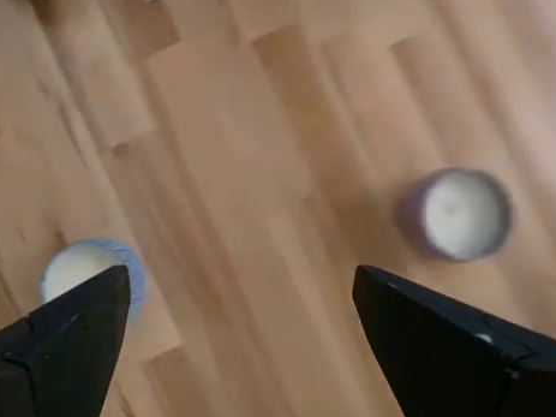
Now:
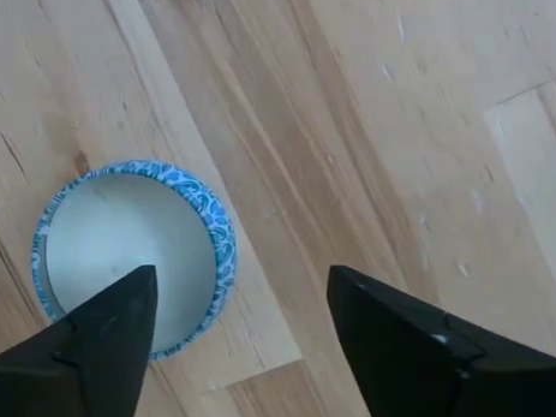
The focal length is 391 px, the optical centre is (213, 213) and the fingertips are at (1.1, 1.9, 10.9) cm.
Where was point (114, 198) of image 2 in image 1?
[85, 257]
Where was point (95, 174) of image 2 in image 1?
[73, 246]
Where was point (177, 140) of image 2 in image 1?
[115, 226]
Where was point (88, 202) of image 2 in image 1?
[71, 259]
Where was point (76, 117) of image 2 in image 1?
[59, 210]
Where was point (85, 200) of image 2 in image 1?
[70, 258]
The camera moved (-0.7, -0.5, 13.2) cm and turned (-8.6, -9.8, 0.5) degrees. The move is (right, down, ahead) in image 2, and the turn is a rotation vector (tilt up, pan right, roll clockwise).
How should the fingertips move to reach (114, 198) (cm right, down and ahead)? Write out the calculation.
Match in image 1: (85, 257)
Lens distortion: small
With the camera's turn undone = (85, 257) rotated by (8.6, 9.8, -0.5) degrees = (156, 198)
Shift in x = 156 - 114 = 42 px
Pixels from centre = 156 - 213 = -57 px
Depth = (focal length * move right - pixels from centre * move ahead) / shift = (391 * (-0.7) - (-57) * 13.2) / 42 = (-273.7 - (-752.4)) / 42 = 478.7 / 42 = 11.4 cm
Right of the camera = (x - centre x) * depth / focal length = (114 - 213) * 11.4 / 391 = -2.9 cm
Down from the camera = (y - centre y) * depth / focal length = (198 - 213) * 11.4 / 391 = -0.4 cm
Offset = (right, down, depth) - fingertips = (-2.9, -0.4, 11.4) - (1.1, 1.9, 10.9) = (-4.0, -2.3, 0.5) cm
If I closed now, would that point be between the fingertips? no
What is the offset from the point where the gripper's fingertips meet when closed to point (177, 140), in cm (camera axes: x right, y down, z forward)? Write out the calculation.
Match in image 1: (115, 226)
Lens distortion: small
With the camera's turn undone = (115, 226) rotated by (8.6, 9.8, -0.5) degrees = (183, 168)
Shift in y = 168 - 140 = 28 px
Pixels from centre = 168 - 213 = -45 px
Depth = (focal length * move down - pixels from centre * move ahead) / shift = (391 * (-0.5) - (-45) * 13.2) / 28 = (-195.5 - (-594)) / 28 = 398.5 / 28 = 14.2 cm
Right of the camera = (x - centre x) * depth / focal length = (177 - 213) * 14.2 / 391 = -1.3 cm
Down from the camera = (y - centre y) * depth / focal length = (140 - 213) * 14.2 / 391 = -2.7 cm
Offset = (right, down, depth) - fingertips = (-1.3, -2.7, 14.2) - (1.1, 1.9, 10.9) = (-2.4, -4.6, 3.3) cm
If I closed now, would that point be between the fingertips? no
